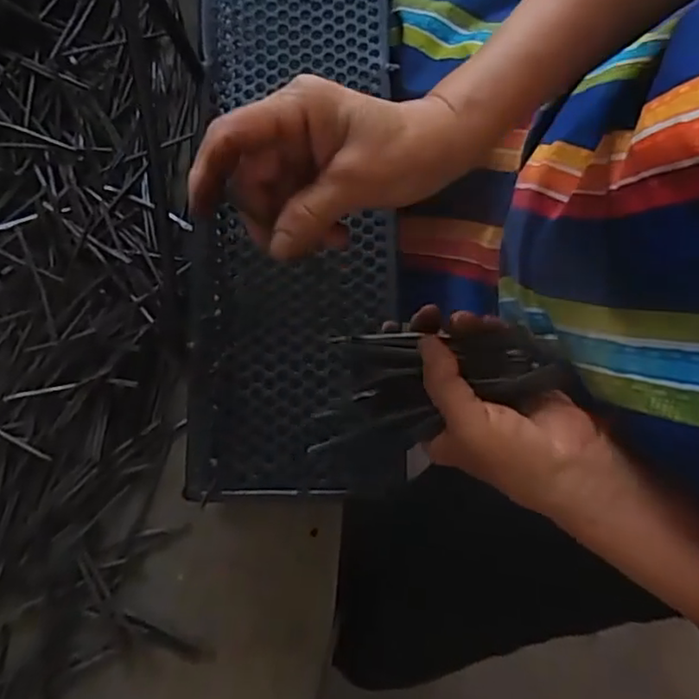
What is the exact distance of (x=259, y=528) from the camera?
1.668ft

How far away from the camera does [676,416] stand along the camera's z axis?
0.977ft

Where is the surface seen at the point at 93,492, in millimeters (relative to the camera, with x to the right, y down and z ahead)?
(-196, 101, 494)

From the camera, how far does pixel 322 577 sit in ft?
1.664

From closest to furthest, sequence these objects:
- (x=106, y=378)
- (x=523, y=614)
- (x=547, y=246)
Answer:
(x=547, y=246)
(x=106, y=378)
(x=523, y=614)

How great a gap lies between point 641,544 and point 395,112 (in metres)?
0.252

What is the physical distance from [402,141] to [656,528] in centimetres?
23.6

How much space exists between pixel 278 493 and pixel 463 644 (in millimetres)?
214

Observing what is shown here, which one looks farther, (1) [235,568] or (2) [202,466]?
(1) [235,568]

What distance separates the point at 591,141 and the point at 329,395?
0.242 m

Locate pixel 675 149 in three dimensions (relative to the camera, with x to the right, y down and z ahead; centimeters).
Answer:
(13.2, -8.3, 23.9)

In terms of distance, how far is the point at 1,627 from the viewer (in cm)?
50.1

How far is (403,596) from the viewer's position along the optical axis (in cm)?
52.7

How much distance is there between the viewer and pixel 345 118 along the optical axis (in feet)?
0.852

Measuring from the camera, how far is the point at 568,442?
352 millimetres

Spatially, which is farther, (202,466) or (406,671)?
(406,671)

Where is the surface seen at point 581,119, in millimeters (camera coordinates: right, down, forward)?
(157, -158, 392)

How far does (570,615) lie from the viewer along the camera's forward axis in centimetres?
52.1

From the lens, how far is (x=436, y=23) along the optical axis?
1.656 feet

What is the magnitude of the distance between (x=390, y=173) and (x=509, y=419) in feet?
0.515

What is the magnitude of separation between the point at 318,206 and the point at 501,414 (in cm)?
15.8

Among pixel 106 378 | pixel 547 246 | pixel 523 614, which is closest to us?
pixel 547 246

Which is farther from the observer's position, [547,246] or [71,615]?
[71,615]
